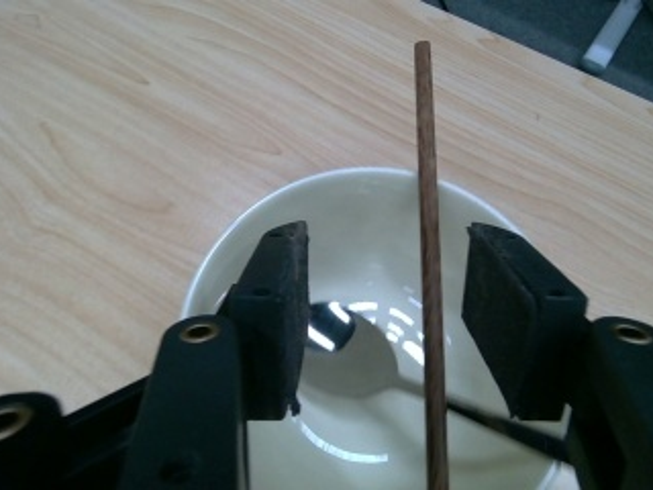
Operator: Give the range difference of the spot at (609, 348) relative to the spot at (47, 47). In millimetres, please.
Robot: approximately -228 millimeters
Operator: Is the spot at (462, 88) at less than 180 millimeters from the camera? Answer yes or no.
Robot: no
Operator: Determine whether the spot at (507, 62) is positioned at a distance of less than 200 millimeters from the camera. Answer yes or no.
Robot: no
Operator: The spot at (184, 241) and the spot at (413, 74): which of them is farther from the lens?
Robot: the spot at (413, 74)
